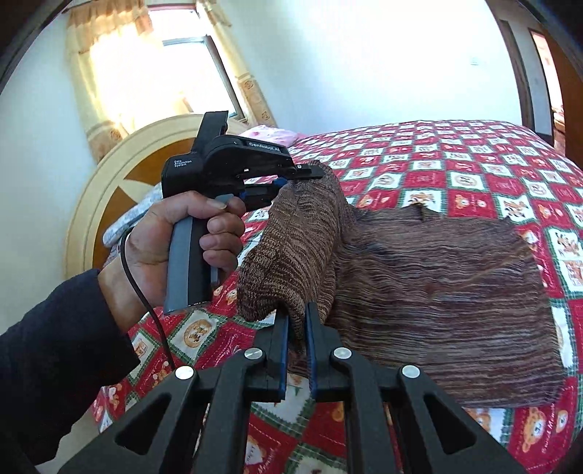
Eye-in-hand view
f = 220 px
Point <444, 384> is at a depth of 0.121m.
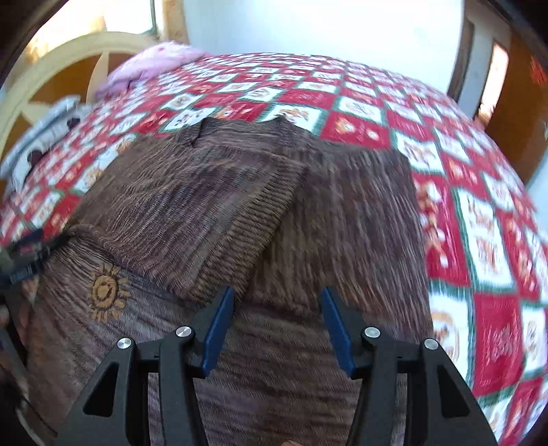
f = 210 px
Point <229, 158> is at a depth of 0.174m.
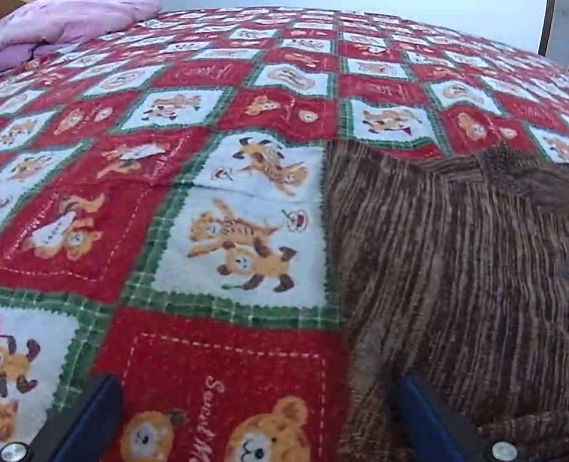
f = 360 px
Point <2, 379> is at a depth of 0.093m.
